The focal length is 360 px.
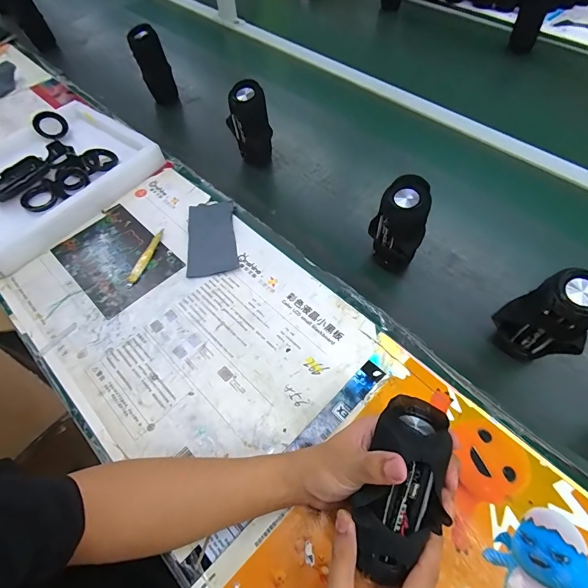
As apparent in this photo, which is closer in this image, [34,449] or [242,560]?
[242,560]

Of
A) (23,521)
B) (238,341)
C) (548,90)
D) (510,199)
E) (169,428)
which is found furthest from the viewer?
(548,90)

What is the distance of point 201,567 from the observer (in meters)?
0.376

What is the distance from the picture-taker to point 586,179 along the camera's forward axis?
29.34 inches

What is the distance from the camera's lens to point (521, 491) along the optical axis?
1.321ft

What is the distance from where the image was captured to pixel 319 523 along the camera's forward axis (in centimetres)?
39.4

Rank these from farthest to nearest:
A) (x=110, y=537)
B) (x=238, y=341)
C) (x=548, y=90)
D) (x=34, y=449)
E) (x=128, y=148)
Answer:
1. (x=548, y=90)
2. (x=128, y=148)
3. (x=34, y=449)
4. (x=238, y=341)
5. (x=110, y=537)

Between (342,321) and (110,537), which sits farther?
(342,321)

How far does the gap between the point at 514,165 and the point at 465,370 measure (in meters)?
0.525

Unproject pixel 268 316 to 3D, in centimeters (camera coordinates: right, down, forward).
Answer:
(-3.8, 3.3, 53.6)

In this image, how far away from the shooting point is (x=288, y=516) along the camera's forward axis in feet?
1.300

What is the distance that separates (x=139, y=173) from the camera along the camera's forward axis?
70.9 cm

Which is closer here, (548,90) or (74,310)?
(74,310)

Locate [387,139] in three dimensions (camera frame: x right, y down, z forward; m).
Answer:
(0.226, -0.372, 0.859)

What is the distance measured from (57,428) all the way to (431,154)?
0.970 metres

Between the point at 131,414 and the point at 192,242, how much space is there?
0.285m

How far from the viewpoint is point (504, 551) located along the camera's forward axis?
0.372 meters

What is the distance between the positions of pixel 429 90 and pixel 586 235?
2.911ft

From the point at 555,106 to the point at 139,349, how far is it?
1277 mm

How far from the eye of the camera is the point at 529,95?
106.1cm

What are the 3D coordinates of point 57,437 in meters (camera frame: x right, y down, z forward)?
(-0.429, 0.261, 0.645)

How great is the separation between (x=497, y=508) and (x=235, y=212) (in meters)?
0.565

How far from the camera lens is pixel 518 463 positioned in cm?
42.0
